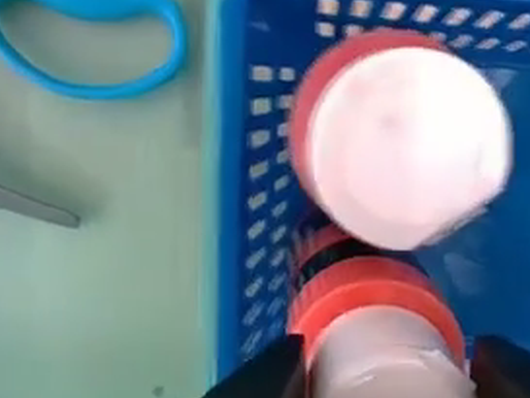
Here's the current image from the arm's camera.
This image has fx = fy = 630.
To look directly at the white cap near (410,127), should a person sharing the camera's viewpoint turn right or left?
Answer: right
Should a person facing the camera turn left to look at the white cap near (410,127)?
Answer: yes
